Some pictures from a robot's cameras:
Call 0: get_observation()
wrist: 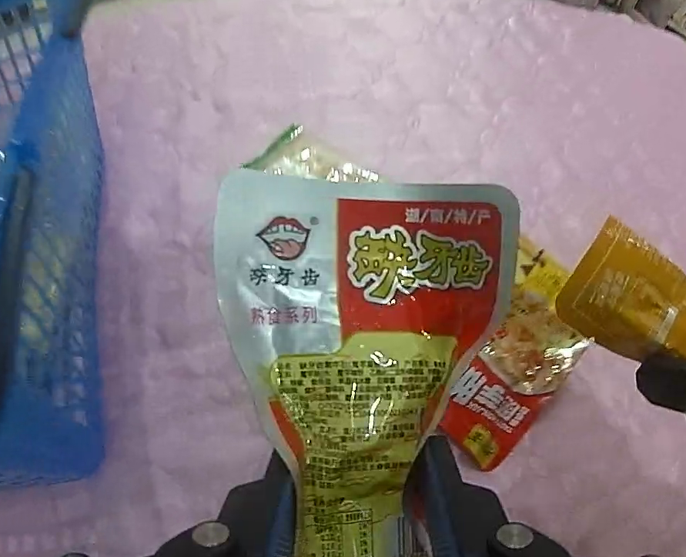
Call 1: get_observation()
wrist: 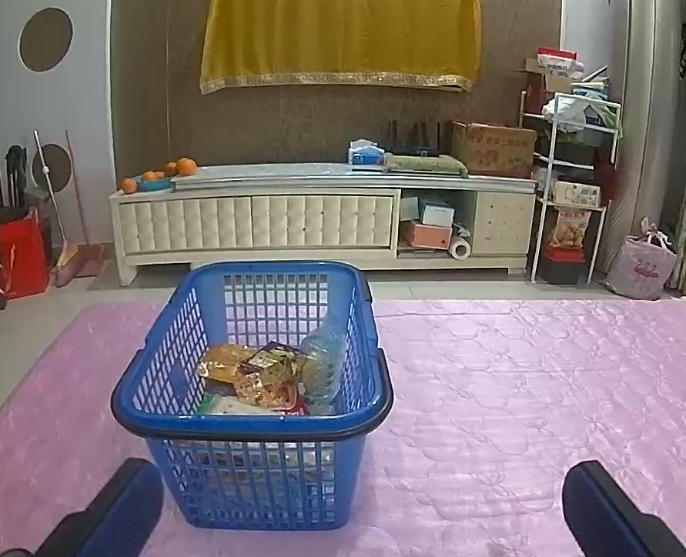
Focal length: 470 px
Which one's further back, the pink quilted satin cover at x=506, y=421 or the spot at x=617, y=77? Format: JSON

{"estimate": "spot at x=617, y=77"}

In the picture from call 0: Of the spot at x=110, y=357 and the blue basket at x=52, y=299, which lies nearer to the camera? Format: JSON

{"estimate": "blue basket at x=52, y=299"}

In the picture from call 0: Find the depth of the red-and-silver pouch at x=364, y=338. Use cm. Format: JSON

{"estimate_cm": 10.8}

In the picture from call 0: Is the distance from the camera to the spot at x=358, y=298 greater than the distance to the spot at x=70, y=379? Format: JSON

{"estimate": false}

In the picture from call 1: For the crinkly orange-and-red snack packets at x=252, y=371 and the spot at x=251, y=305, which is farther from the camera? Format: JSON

{"estimate": "spot at x=251, y=305"}

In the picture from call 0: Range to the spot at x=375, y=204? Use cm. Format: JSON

{"estimate_cm": 11.1}

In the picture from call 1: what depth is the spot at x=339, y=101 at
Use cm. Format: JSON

{"estimate_cm": 189.9}

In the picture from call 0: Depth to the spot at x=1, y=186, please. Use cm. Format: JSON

{"estimate_cm": 10.3}

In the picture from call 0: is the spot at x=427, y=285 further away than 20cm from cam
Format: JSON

{"estimate": false}

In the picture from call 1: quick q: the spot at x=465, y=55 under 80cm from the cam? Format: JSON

{"estimate": false}

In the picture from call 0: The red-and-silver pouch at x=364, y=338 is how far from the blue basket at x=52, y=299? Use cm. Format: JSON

{"estimate_cm": 12.0}

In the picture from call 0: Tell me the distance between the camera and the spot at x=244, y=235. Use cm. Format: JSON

{"estimate_cm": 11.1}

